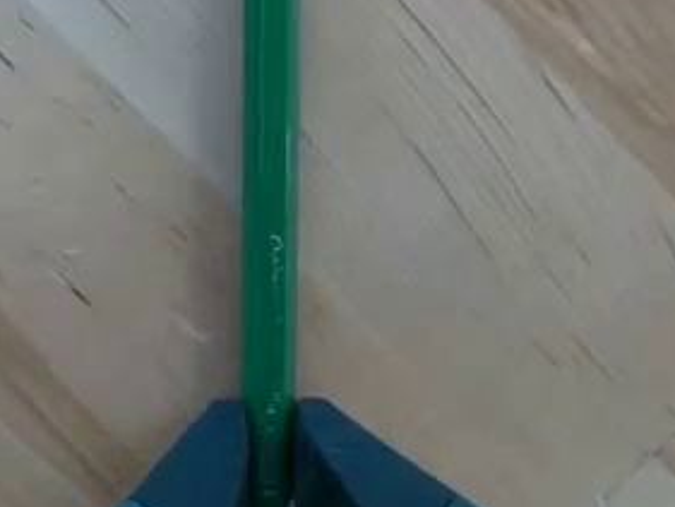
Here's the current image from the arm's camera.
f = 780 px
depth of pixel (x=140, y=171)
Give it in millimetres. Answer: 98 mm.
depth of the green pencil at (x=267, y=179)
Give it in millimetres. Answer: 98 mm.
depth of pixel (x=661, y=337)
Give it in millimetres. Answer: 112 mm.
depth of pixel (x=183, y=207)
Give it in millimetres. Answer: 99 mm.
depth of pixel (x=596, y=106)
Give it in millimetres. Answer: 108 mm.
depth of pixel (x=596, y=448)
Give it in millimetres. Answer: 111 mm.
